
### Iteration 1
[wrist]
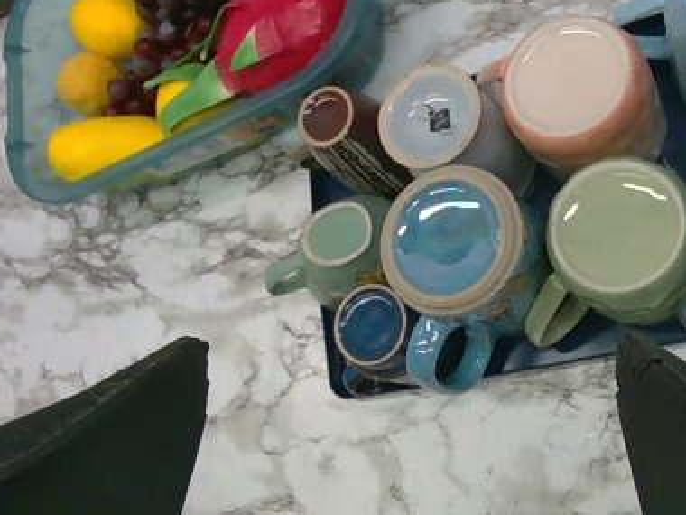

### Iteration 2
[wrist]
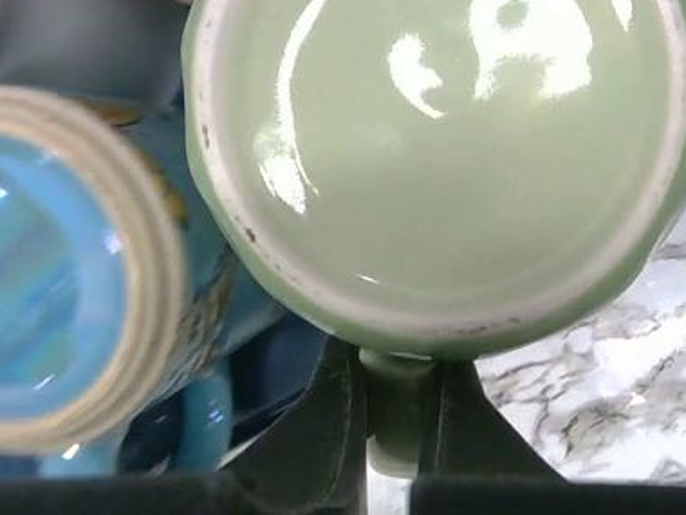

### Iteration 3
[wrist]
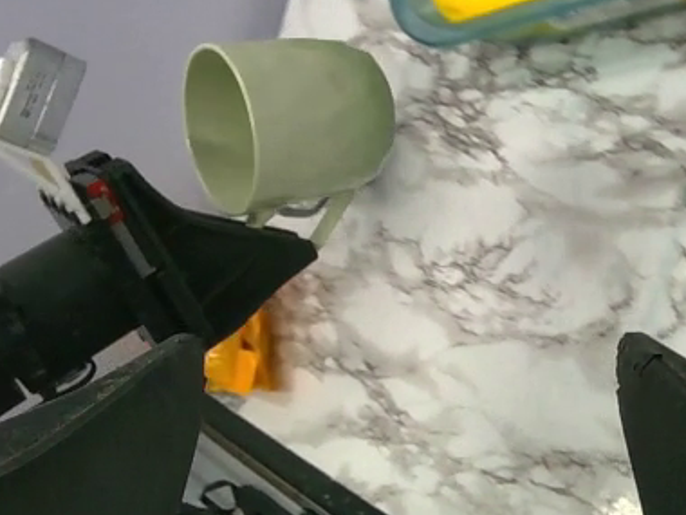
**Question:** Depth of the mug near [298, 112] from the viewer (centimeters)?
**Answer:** about 35.7 cm

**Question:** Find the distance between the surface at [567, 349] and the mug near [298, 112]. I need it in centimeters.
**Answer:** about 23.3 cm

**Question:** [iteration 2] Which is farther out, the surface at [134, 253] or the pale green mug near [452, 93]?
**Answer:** the surface at [134, 253]

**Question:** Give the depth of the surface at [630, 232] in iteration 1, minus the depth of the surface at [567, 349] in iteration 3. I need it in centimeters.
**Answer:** -9.9 cm

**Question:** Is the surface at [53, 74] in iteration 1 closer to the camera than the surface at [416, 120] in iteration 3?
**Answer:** nope

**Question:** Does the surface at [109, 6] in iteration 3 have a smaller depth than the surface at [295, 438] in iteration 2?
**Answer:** nope

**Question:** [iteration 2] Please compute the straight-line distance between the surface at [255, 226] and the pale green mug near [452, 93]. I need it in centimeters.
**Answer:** about 3.3 cm

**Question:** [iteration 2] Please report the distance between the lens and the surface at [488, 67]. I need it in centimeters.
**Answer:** about 9.3 cm

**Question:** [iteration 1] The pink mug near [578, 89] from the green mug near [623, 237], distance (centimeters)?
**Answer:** about 8.9 cm

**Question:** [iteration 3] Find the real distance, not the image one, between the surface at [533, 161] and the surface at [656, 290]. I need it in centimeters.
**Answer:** about 13.6 cm

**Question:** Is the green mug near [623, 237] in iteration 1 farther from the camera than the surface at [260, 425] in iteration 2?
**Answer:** yep

